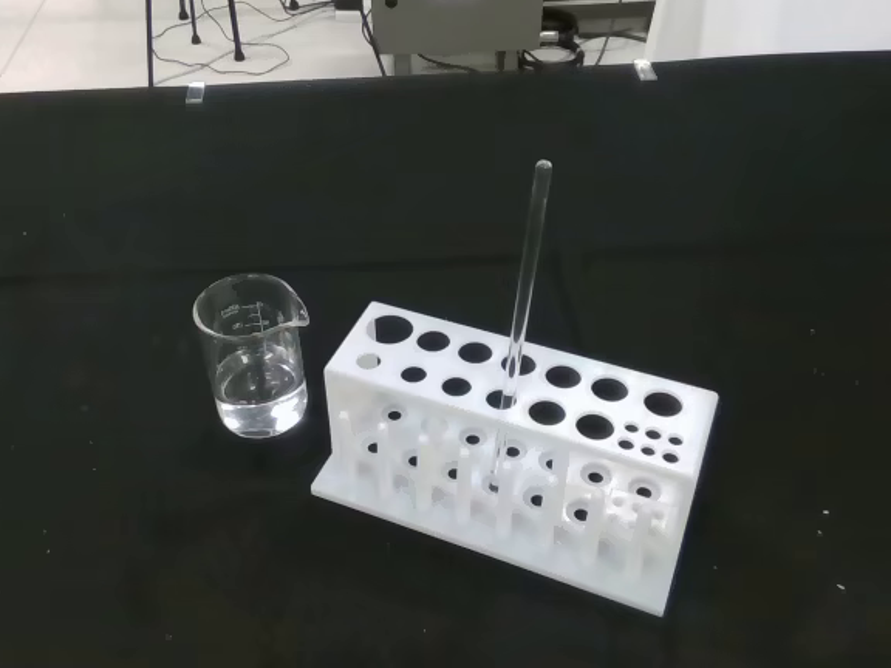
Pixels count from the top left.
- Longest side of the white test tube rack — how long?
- 22.7cm
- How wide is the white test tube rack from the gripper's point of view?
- 13.3cm
